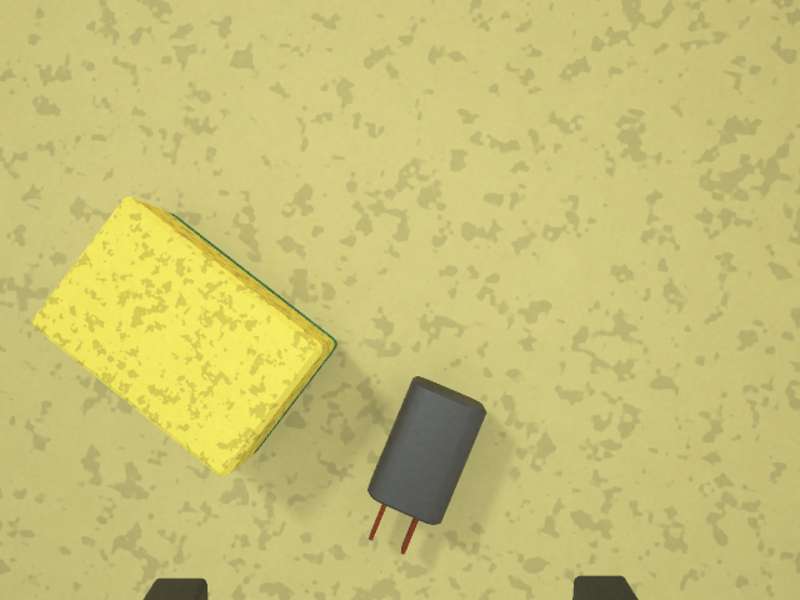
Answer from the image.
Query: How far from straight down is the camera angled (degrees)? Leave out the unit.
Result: 3
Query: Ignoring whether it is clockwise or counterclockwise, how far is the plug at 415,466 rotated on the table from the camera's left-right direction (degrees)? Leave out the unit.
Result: 67
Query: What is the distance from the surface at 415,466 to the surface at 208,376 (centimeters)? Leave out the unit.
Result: 8
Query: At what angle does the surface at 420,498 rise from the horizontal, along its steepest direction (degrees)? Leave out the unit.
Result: 0
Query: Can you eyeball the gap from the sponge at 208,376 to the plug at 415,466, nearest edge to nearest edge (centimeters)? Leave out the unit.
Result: 3
